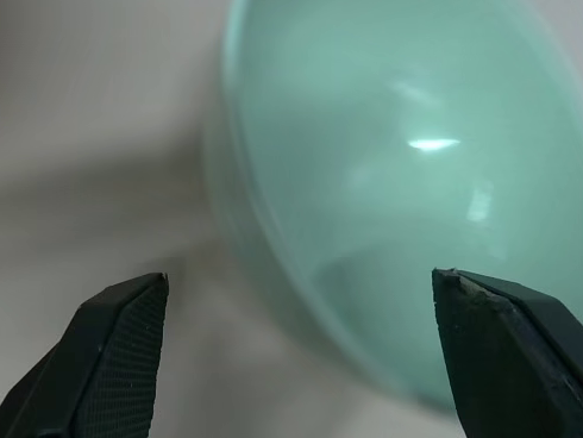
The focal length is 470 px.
What's the distance from my viewpoint to the point at x=49, y=389? Tell me briefly.
Somewhere near 0.059 m.
What depth would a depth sensor at the camera report for the point at x=121, y=348? Tell me briefly.
About 0.072 m from the camera.
From this vantage point, how far off is the point at x=312, y=436? Answer in a sentence.
Its depth is about 0.127 m.
is the point at x=123, y=311 nearer to camera compared to the point at x=443, y=280
Yep
Find the distance between the point at x=10, y=421 and the camera. Answer in a sentence.
The point at x=10, y=421 sits about 0.057 m away.
How far away does the point at x=497, y=383 sit from the point where this was shot? Tell me briefly.
Estimated at 0.076 m.
